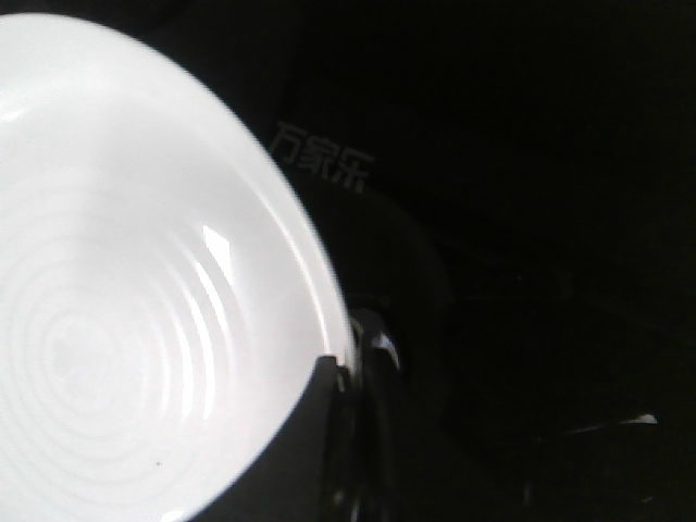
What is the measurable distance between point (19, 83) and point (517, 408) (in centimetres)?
17.6

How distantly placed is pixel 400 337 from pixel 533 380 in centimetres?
4.7

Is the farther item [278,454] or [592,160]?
[592,160]

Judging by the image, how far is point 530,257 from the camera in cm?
18.7

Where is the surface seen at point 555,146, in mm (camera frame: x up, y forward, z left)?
(36, 187, -73)

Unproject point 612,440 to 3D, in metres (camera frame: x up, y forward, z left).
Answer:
(-0.063, 0.176, -0.087)

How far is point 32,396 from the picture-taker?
138mm

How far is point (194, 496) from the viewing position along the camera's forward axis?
0.129 m

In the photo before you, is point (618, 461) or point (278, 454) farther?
point (618, 461)

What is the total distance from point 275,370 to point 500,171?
4.46 inches

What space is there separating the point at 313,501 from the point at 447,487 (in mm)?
15

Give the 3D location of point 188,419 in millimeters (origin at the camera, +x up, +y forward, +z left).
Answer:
(-41, 130, 38)

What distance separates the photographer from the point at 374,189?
0.203m

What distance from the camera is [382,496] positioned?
63 mm

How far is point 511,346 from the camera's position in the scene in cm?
18.7

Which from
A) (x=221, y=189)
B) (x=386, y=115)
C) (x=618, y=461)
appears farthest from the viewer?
(x=386, y=115)

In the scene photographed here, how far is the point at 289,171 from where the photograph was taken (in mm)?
212

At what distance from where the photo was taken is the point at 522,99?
19.0cm

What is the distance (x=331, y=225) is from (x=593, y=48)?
111mm

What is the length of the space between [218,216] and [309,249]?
2.4 centimetres

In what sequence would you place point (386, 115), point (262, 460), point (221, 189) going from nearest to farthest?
point (262, 460) → point (221, 189) → point (386, 115)

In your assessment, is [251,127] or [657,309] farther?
[251,127]

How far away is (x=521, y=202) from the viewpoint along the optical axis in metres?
0.189
